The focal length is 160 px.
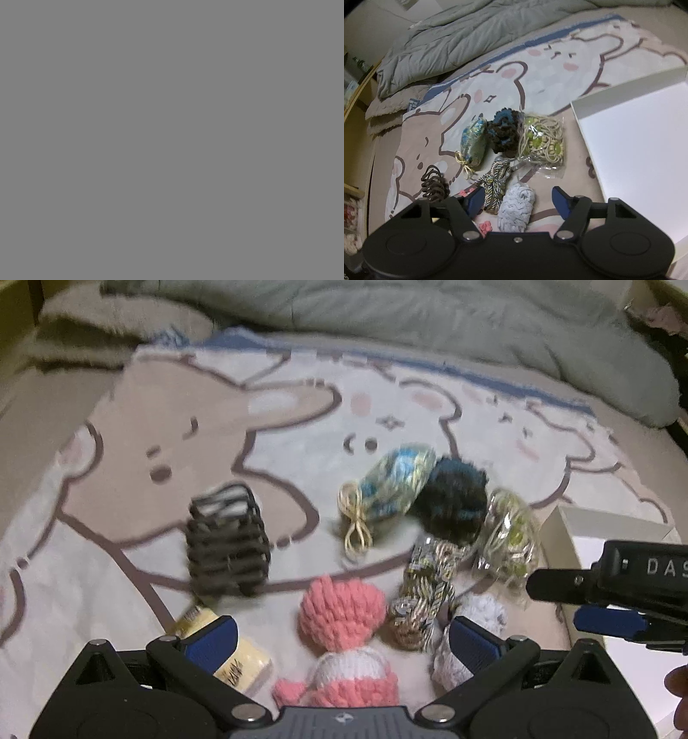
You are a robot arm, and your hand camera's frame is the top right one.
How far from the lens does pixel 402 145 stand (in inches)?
18.78

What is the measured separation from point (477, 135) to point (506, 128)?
0.053m

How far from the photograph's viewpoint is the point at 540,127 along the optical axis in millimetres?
246

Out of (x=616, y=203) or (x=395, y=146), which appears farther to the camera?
(x=395, y=146)

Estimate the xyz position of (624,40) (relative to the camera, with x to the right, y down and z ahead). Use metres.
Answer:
(0.298, -0.312, 0.303)

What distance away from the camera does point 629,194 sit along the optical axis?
0.187 m

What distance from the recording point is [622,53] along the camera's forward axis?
0.290 metres

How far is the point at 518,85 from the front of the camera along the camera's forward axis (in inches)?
14.84

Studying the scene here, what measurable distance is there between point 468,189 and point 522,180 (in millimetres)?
119

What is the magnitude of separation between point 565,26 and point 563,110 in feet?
1.349

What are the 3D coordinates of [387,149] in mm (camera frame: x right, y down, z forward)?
(-642, -1, 586)

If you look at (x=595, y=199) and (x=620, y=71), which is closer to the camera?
(x=595, y=199)

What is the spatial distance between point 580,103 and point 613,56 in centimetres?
21.3

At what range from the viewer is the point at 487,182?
24.1 centimetres

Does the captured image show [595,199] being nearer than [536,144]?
Yes

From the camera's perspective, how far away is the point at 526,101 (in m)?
0.346

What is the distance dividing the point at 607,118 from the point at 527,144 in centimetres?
15.1

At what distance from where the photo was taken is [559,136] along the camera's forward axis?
245 mm

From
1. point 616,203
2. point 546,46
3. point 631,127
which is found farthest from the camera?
point 546,46

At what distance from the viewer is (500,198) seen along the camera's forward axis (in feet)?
0.833

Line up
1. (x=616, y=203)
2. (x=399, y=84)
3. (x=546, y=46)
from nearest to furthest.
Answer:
(x=616, y=203) → (x=546, y=46) → (x=399, y=84)

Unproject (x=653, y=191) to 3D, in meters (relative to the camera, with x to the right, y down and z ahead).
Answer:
(0.198, 0.062, 0.168)

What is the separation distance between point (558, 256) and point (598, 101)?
261 millimetres
